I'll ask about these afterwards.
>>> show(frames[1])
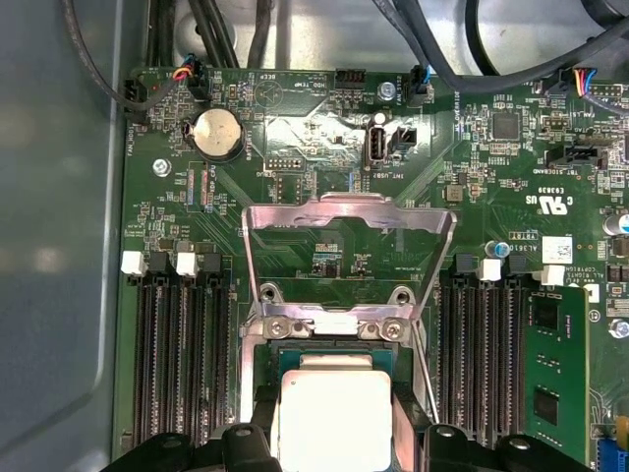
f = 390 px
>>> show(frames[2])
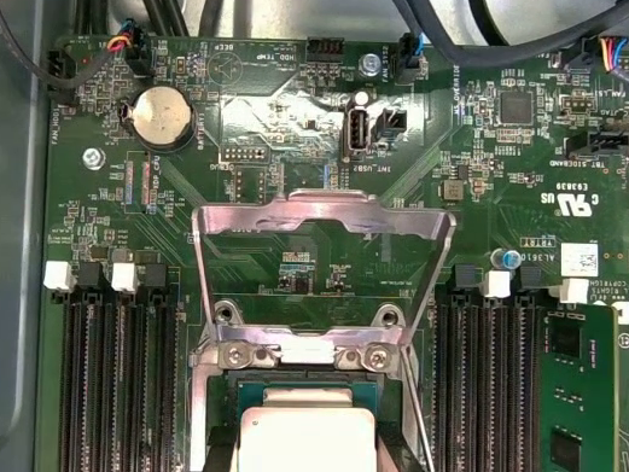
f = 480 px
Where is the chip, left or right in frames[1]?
right
